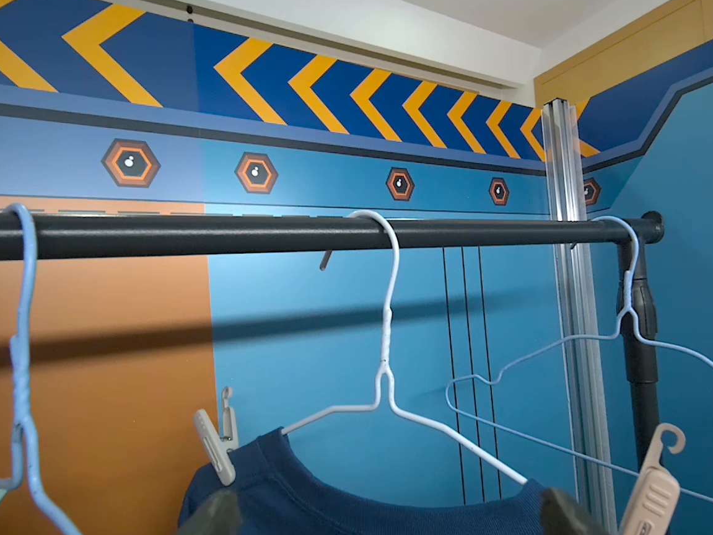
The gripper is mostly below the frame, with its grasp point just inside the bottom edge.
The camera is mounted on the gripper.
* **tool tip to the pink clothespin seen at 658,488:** 16 cm
